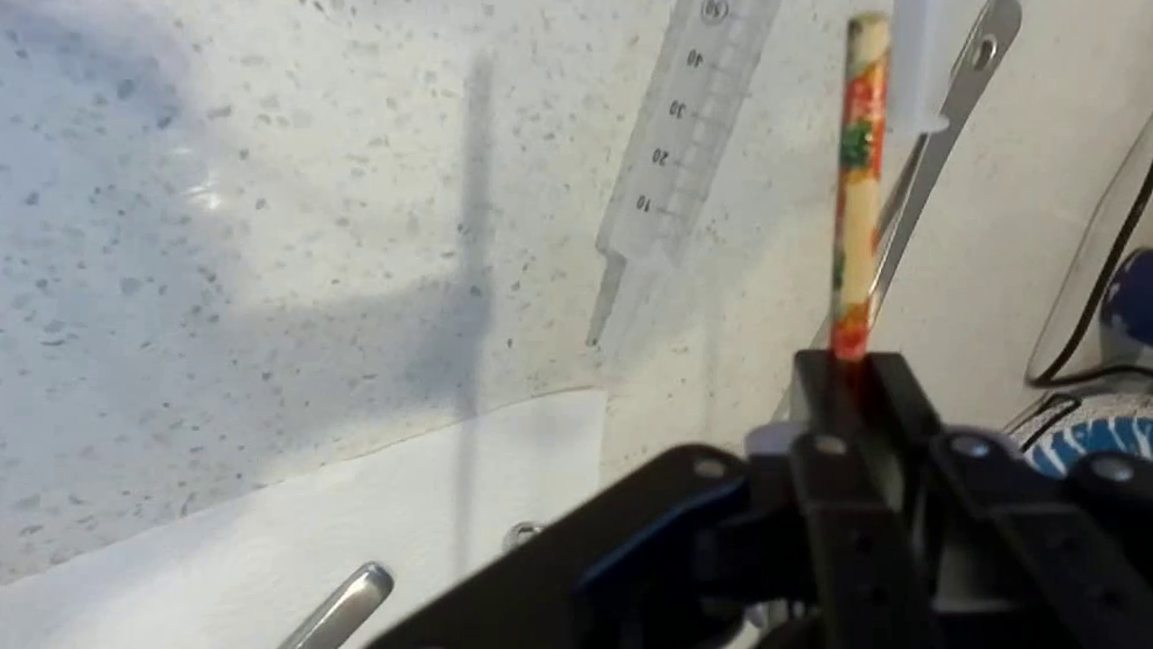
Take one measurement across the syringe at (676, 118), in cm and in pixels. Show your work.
True span ~ 3.4 cm
Edges: (640, 105), (729, 137)
Span in the image = sqrt((729 - 640)**2 + (137 - 105)**2) = 95 px
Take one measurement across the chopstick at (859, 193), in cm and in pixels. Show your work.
True span ~ 6.3 cm
Edges: (849, 361), (870, 12)
Span in the image = sqrt((870 - 849)**2 + (361 - 12)**2) = 350 px
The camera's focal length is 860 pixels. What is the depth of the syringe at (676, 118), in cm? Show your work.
Depth = focal length * true span / span in the image = 860 * 3.4 / 95 = 30.8 cm
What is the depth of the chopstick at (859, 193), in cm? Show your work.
Depth = focal length * true span / span in the image = 860 * 6.3 / 350 = 15.5 cm
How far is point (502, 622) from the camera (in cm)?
9.0
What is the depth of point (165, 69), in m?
0.208
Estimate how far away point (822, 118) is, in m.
0.376
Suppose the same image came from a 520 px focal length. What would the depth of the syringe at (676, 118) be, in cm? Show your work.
Depth = focal length * true span / span in the image = 520 * 3.4 / 95 = 18.6 cm
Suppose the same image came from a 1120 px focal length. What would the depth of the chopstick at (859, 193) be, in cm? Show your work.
Depth = focal length * true span / span in the image = 1120 * 6.3 / 350 = 20.2 cm
